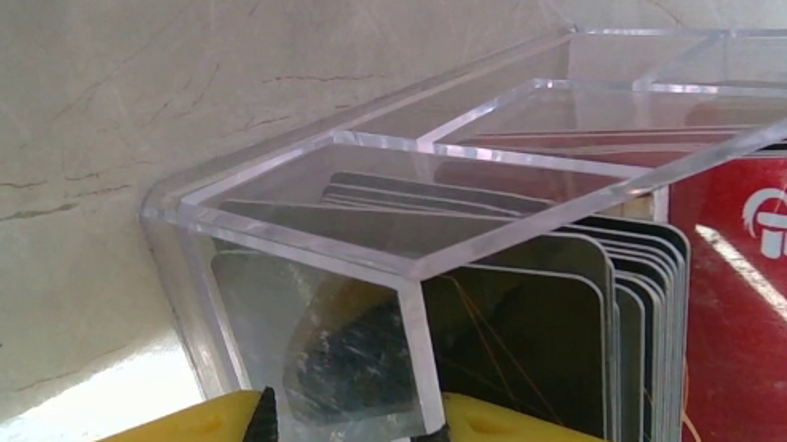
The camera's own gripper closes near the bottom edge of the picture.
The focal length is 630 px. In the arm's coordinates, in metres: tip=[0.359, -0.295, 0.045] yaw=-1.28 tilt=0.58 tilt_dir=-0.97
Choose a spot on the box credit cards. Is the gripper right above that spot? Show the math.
Box credit cards: at (605, 329)
Spot straight below the gripper: (345, 424)
Offset right in the picture ≈ 0.024 m
Offset up in the picture ≈ 0.019 m
Picture right, in the arm's axes = (cos(yaw), sin(yaw)) = (cos(-1.28), sin(-1.28)) = (0.287, -0.958)
Picture up, in the arm's axes = (-sin(yaw), cos(yaw)) = (0.958, 0.287)
Move = offset right * picture right + offset up * picture up = 0.024 * (0.287, -0.958) + 0.019 * (0.958, 0.287) = (0.025, -0.018) m
New position = tip + move = (0.359, -0.295) + (0.025, -0.018) = (0.384, -0.313) m
Length of the move = sqrt(0.025^2 + (-0.018)^2) = 0.031 m
Lined up (within 0.02 m)? 0.031 >= 0.02, so no
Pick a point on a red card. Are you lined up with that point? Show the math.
Red card: at (773, 329)
Spot straight below the gripper: (345, 424)
Offset right in the picture ≈ 0.050 m
Offset up in the picture ≈ 0.015 m
Picture right, in the arm's axes = (cos(yaw), sin(yaw)) = (cos(-1.28), sin(-1.28)) = (0.287, -0.958)
Picture up, in the arm's axes = (-sin(yaw), cos(yaw)) = (0.958, 0.287)
Move = offset right * picture right + offset up * picture up = 0.050 * (0.287, -0.958) + 0.015 * (0.958, 0.287) = (0.029, -0.044) m
New position = tip + move = (0.359, -0.295) + (0.029, -0.044) = (0.388, -0.339) m
Length of the move = sqrt(0.029^2 + (-0.044)^2) = 0.053 m
Lined up (within 0.02 m)? 0.053 >= 0.02, so no
